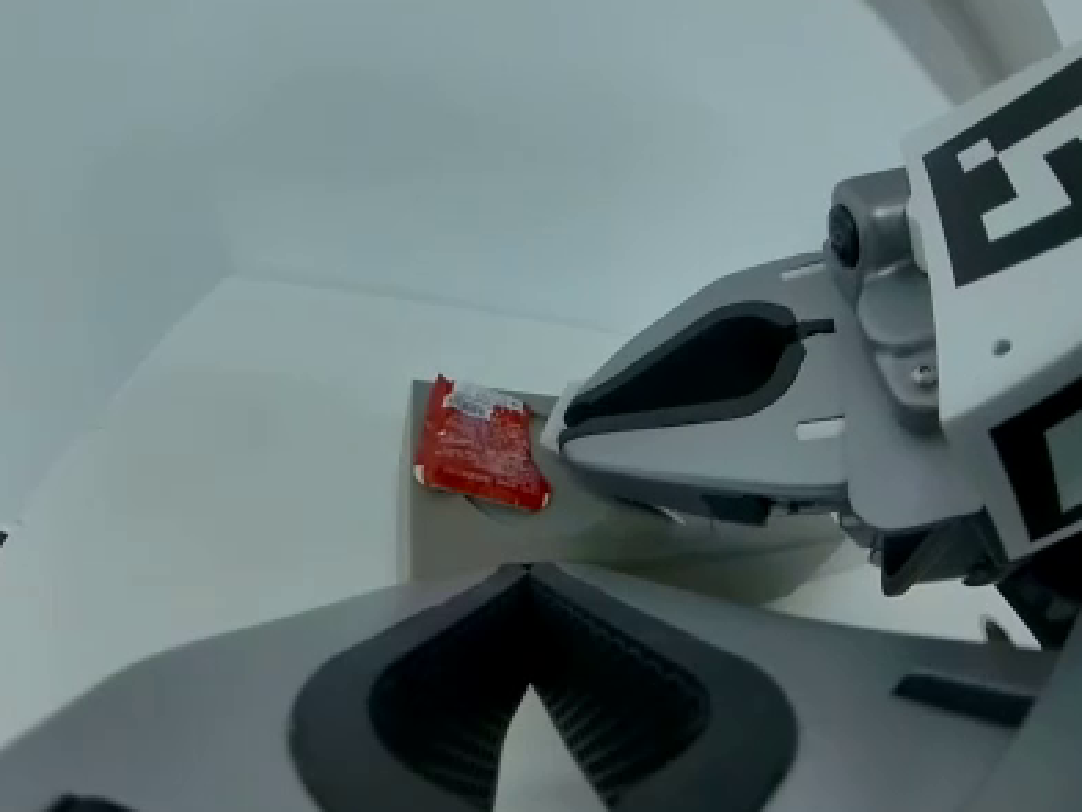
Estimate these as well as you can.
* **the red packet width across:** 5.1 cm.
* **measured depth of the red packet:** 17.9 cm.
